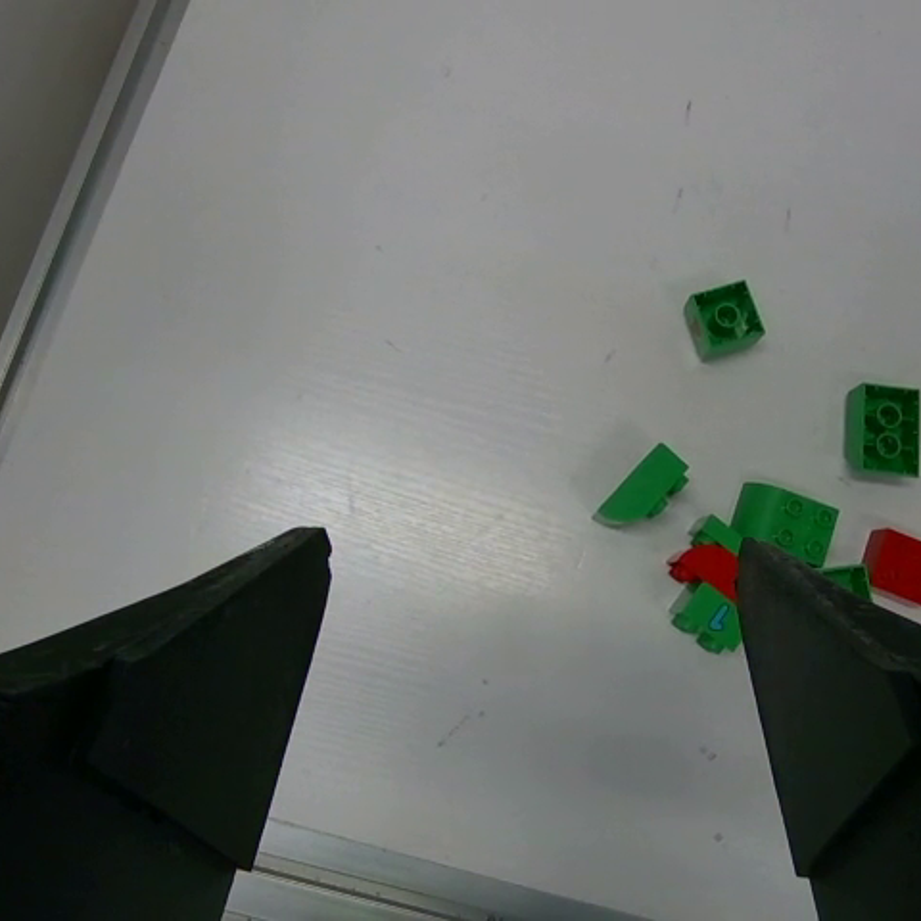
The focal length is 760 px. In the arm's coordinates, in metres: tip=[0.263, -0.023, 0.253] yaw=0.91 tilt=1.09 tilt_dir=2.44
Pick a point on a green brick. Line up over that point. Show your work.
Green brick: pixel (701, 613)
Spot straight below the gripper: (508, 597)
Offset right in the picture ≈ 0.091 m
Offset up in the picture ≈ -0.006 m
Picture right, in the arm's axes = (cos(yaw), sin(yaw)) = (cos(0.91), sin(0.91)) = (0.614, 0.790)
Picture up, in the arm's axes = (-sin(yaw), cos(yaw)) = (-0.790, 0.614)
Move = offset right × picture right + offset up × picture up = 0.091 × (0.614, 0.790) + (-0.006) × (-0.790, 0.614) = (0.061, 0.068) m
New position = tip + move = (0.263, -0.023) + (0.061, 0.068) = (0.324, 0.045) m
Distance to move = √(0.061² + 0.068²) = 0.091 m
Lined up already (within 0.02 m)? 0.091 ≥ 0.02, so no
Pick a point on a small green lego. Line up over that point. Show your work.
Small green lego: pixel (778, 517)
Spot straight below the gripper: (508, 597)
Offset right in the picture ≈ 0.133 m
Offset up in the picture ≈ 0.042 m
Picture right, in the arm's axes = (cos(yaw), sin(yaw)) = (cos(0.91), sin(0.91)) = (0.614, 0.790)
Picture up, in the arm's axes = (-sin(yaw), cos(yaw)) = (-0.790, 0.614)
Move = offset right × picture right + offset up × picture up = 0.133 × (0.614, 0.790) + 0.042 × (-0.790, 0.614) = (0.048, 0.131) m
New position = tip + move = (0.263, -0.023) + (0.048, 0.131) = (0.311, 0.108) m
Distance to move = √(0.048² + 0.131²) = 0.140 m
Lined up already (within 0.02 m)? 0.140 ≥ 0.02, so no
